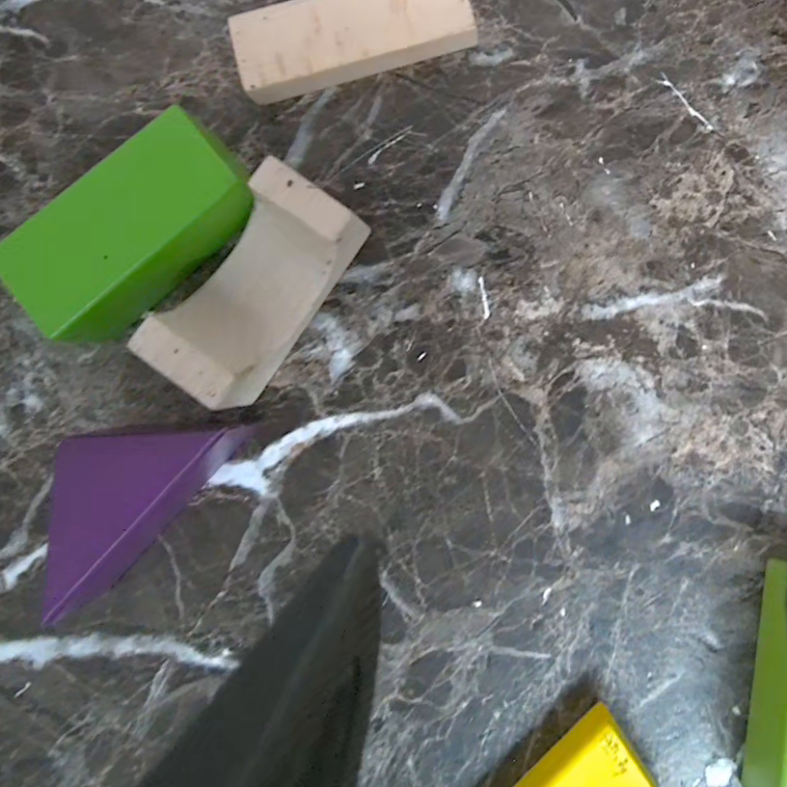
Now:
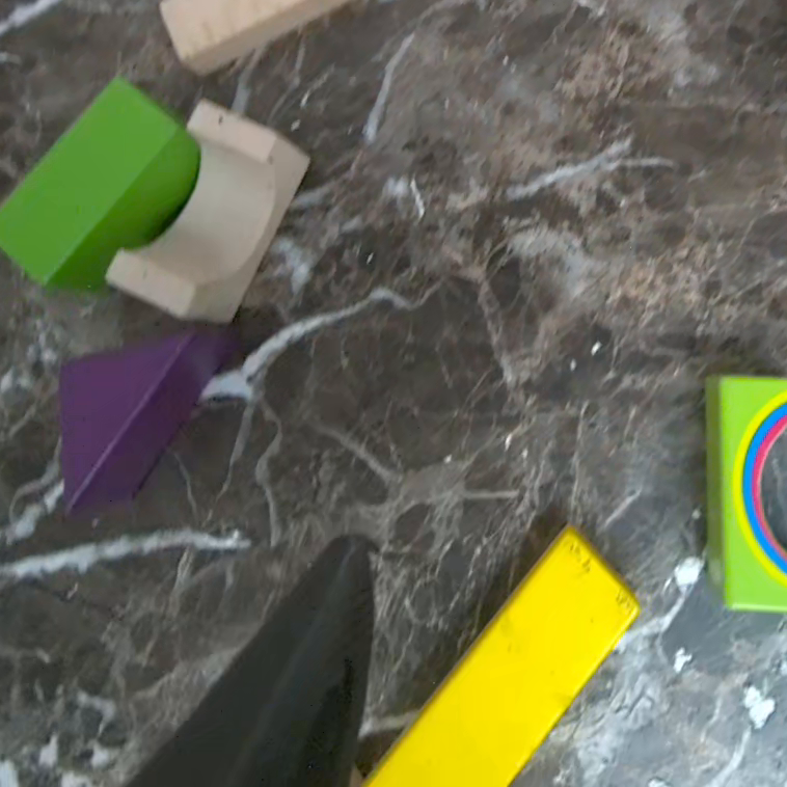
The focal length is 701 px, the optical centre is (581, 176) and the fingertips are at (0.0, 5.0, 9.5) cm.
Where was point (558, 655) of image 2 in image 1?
out of view
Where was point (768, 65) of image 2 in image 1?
out of view
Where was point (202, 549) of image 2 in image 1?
[184, 664]
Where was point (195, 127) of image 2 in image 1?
[259, 185]
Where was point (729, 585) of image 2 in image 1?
out of view
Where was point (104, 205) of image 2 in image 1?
[138, 257]
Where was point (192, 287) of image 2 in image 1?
[229, 376]
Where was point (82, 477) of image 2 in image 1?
[69, 581]
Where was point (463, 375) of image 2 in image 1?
[507, 510]
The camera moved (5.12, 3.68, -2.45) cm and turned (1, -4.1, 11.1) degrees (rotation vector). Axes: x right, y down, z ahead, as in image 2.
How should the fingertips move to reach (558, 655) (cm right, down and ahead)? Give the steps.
Same point in image 1: out of view, so can't triangulate
Depth by eye: about 20.0 cm
Right of the camera: about -0.7 cm
Down from the camera: about 12.8 cm
Offset = (right, down, depth) - fingertips = (-0.7, 12.8, 20.0) - (0.0, 5.0, 9.5) = (-0.7, 7.8, 10.5) cm
Between the fingers? no
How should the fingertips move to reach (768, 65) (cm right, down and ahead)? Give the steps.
Same point in image 1: out of view, so can't triangulate
Depth by eye: about 25.8 cm
Right of the camera: about 6.9 cm
Down from the camera: about -3.8 cm
Offset = (right, down, depth) - fingertips = (6.9, -3.8, 25.8) - (0.0, 5.0, 9.5) = (6.9, -8.8, 16.3) cm
Between the fingers? no
